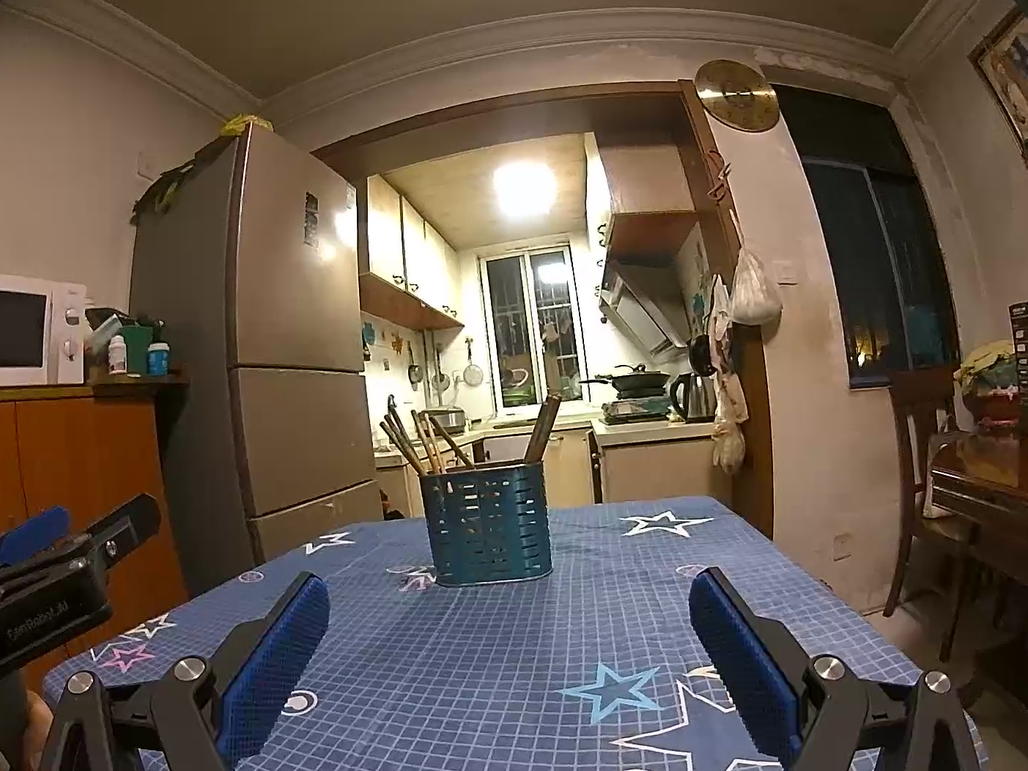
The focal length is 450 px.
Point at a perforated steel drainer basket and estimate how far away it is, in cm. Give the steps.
Position in the image: (490, 512)
Opposite edges: (428, 531), (547, 517)
Apparent span = √((547 - 428)² + (531 - 517)²) = 120 px
Physical span ≈ 14.5 cm
Depth = focal length · physical span / apparent span = 450 · 14.5 / 120 = 54.4 cm
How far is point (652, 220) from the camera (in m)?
1.684
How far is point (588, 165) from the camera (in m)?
2.147
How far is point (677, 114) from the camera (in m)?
1.374
